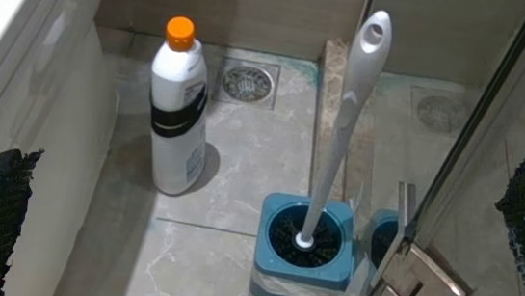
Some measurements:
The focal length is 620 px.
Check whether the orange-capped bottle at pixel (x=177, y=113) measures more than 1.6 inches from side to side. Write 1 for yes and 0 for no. 1
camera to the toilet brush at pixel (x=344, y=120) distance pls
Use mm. The depth is 486 millimetres.
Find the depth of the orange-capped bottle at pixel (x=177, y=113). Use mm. The orange-capped bottle at pixel (x=177, y=113) sits about 748 millimetres away.
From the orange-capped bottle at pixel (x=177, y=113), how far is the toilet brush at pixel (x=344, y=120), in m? It comes to 0.302 metres.
